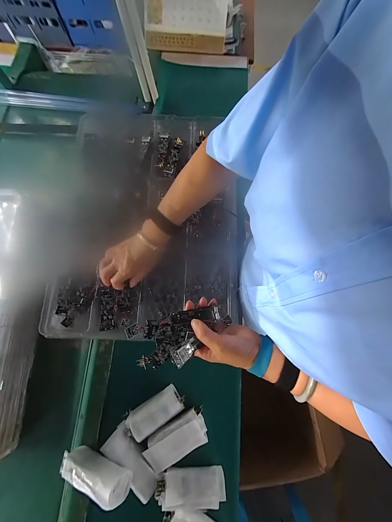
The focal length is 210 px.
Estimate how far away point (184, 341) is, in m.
0.310
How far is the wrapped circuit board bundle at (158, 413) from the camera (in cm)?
43.6
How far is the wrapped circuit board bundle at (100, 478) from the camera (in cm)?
39.1
